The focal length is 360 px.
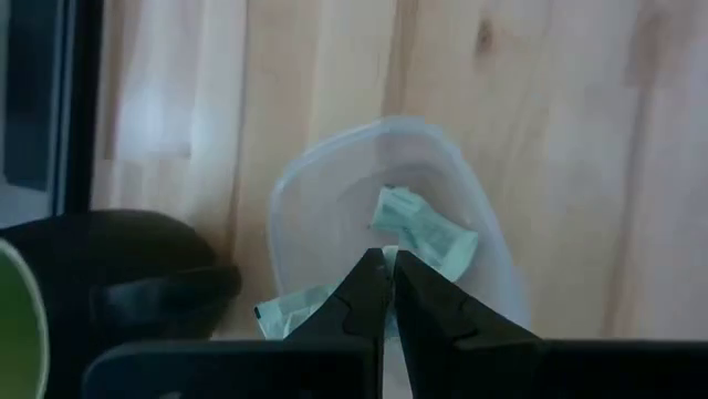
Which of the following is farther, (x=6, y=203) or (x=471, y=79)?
(x=6, y=203)

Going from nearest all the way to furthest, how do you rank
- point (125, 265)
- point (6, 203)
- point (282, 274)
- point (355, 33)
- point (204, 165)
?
point (125, 265)
point (355, 33)
point (282, 274)
point (204, 165)
point (6, 203)

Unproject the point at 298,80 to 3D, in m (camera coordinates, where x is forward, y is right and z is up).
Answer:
(0.211, -0.035, 0.072)

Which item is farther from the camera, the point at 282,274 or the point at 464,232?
the point at 282,274

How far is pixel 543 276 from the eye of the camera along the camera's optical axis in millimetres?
168

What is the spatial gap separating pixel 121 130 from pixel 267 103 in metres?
0.130

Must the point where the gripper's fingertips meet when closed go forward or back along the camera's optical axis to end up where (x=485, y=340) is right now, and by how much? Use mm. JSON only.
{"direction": "back", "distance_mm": 52}

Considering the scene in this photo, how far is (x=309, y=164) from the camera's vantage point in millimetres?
210

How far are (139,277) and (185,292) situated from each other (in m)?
0.027

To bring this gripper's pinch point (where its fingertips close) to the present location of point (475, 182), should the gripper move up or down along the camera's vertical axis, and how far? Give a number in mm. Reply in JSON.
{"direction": "up", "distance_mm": 29}

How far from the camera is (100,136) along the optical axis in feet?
0.900

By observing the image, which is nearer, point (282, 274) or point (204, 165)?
point (282, 274)

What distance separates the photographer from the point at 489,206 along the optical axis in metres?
0.176

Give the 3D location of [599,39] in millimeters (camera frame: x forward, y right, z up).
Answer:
(157, 107, 72)

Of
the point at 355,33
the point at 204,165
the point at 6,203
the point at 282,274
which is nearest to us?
the point at 355,33

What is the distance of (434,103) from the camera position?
18.4 centimetres

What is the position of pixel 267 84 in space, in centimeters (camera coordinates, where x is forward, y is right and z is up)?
(21.9, -5.5, 7.2)

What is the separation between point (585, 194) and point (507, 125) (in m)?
0.047

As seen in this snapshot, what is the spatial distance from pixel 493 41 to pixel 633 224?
104mm

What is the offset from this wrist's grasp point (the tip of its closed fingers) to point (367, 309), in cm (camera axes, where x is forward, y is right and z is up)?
(-4.1, -0.8, -0.1)

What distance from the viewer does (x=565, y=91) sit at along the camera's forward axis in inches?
6.39

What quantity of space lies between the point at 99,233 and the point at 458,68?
192 mm

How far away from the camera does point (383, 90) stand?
7.60 inches

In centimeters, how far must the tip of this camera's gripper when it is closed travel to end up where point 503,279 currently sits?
9.1

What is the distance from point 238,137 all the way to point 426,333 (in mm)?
193

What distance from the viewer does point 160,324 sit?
15.1cm

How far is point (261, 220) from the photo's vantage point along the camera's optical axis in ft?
0.733
